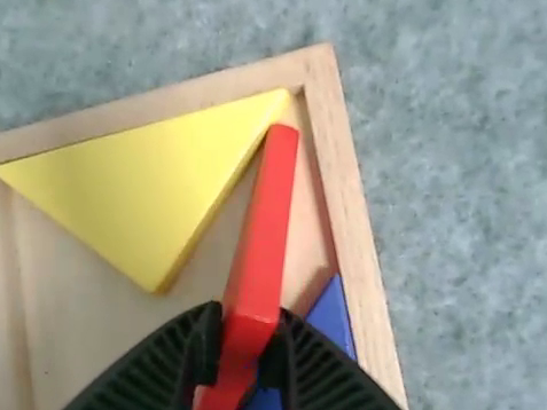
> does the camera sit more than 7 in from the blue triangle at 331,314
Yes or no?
no
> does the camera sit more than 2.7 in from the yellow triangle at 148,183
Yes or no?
yes
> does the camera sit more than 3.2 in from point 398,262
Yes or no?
yes
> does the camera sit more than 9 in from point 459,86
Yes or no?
no
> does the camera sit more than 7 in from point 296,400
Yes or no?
no
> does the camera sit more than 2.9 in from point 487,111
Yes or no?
yes
